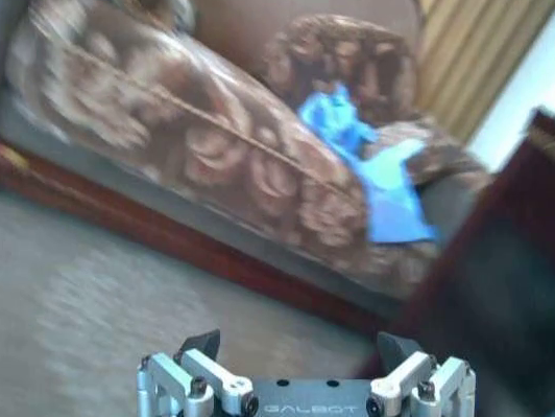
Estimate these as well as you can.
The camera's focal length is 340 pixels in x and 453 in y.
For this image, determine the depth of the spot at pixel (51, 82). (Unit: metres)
0.67m

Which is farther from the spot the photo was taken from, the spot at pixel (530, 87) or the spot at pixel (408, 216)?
The spot at pixel (530, 87)

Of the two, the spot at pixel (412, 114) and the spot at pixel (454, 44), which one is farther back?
The spot at pixel (454, 44)

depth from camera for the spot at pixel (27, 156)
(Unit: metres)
0.78m

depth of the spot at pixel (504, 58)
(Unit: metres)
3.01m

